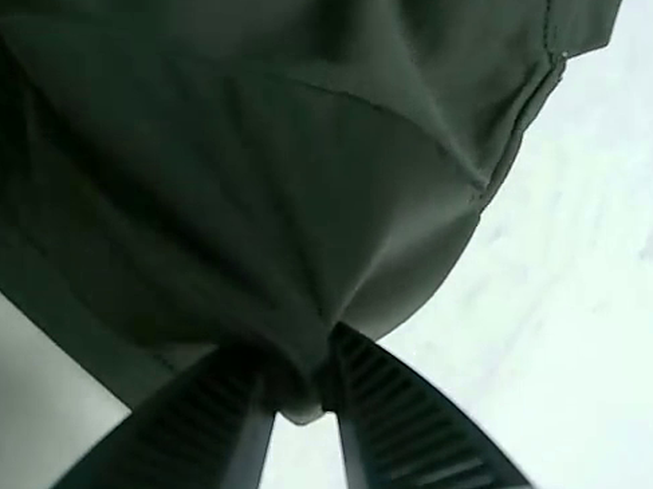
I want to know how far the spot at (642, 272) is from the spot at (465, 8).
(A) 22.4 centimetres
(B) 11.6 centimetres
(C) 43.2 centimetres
B
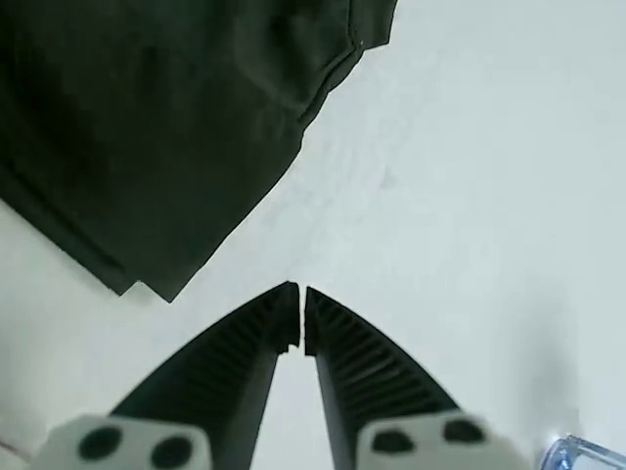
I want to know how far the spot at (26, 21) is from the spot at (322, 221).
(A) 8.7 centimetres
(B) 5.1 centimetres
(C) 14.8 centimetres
C
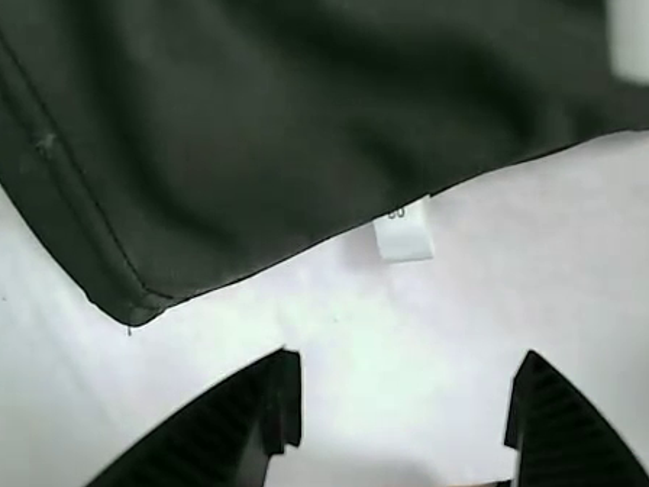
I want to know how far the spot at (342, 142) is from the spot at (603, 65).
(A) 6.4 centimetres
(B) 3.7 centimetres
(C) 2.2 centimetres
A
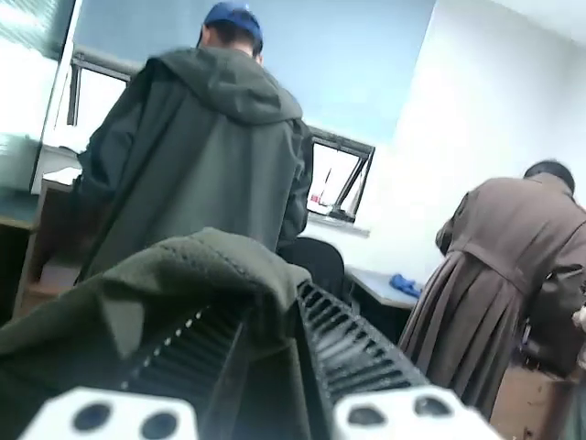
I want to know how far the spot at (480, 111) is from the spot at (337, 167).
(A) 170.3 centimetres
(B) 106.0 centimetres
B
